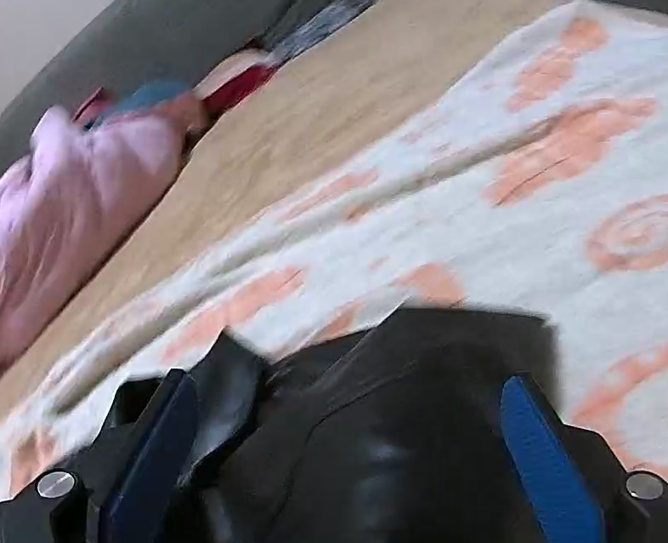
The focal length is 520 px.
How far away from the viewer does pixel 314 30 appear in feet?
5.308

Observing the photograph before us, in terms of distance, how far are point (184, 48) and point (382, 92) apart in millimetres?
1325

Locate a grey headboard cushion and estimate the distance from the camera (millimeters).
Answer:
[185, 4], 1709 millimeters

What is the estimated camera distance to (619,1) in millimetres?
1081

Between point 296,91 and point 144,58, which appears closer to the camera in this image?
point 296,91

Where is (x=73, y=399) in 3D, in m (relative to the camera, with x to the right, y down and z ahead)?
(-0.312, 0.156, 0.556)

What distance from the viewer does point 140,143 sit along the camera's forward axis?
3.980 ft

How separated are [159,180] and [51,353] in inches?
20.92

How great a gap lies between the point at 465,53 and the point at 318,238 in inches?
14.70

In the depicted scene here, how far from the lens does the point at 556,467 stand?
0.085m

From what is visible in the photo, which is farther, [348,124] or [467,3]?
[467,3]

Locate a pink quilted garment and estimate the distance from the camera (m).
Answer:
[32, 242], 0.945 m

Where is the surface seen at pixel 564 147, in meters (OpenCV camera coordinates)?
(0.174, -0.092, 0.357)

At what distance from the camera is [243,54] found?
173.8 centimetres

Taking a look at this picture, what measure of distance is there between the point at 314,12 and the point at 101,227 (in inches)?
44.88

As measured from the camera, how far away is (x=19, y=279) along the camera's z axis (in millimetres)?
947

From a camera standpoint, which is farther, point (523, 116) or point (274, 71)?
point (274, 71)

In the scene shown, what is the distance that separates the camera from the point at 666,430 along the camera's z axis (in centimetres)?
17.3

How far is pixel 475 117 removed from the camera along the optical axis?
48.8 centimetres
